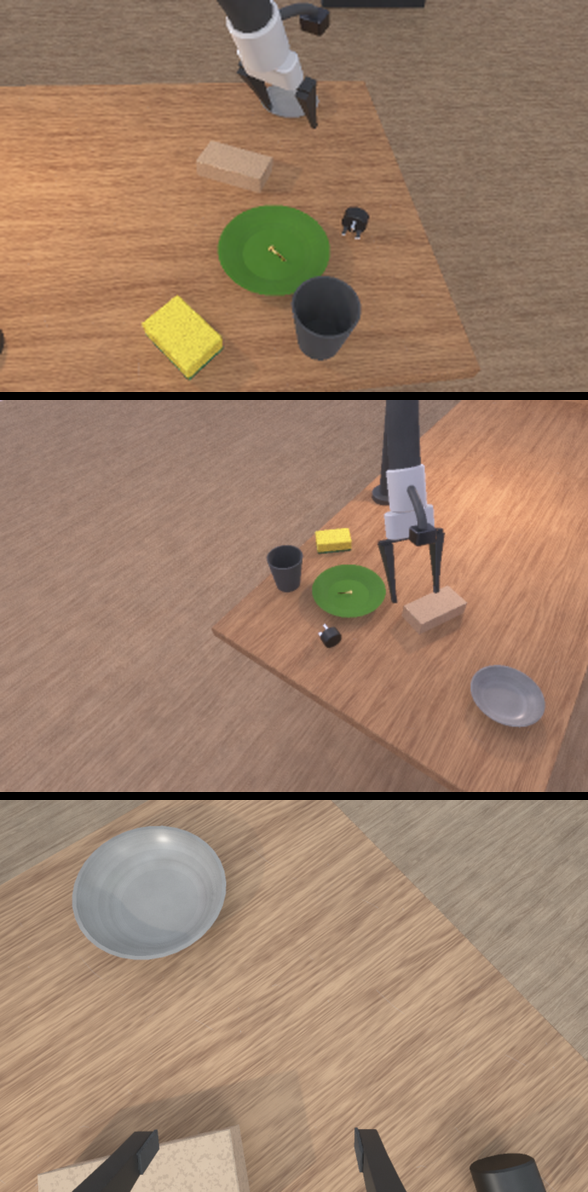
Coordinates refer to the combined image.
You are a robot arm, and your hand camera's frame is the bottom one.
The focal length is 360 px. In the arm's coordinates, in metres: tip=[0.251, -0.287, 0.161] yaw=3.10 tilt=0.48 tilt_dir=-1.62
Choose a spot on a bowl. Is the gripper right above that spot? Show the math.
Bowl: pixel (149, 892)
Spot straight below the gripper: (280, 1117)
Error right in the picture: about -0.113 m
Error up in the picture: about 0.179 m
Picture right, in the arm's axes = (cos(yaw), sin(yaw)) = (cos(3.10), sin(3.10)) = (-0.999, 0.042)
Picture up, in the arm's axes = (-sin(yaw), cos(yaw)) = (-0.042, -0.999)
Move = error right * picture right + error up * picture up = -0.113 * (-0.999, 0.042) + 0.179 * (-0.042, -0.999) = (0.105, -0.184) m
New position = tip + move = (0.251, -0.287) + (0.105, -0.184) = (0.356, -0.471) m
Distance to move = sqrt(0.105^2 + (-0.184)^2) = 0.212 m
Lined up (within 0.02 m)? 0.212 >= 0.02, so no
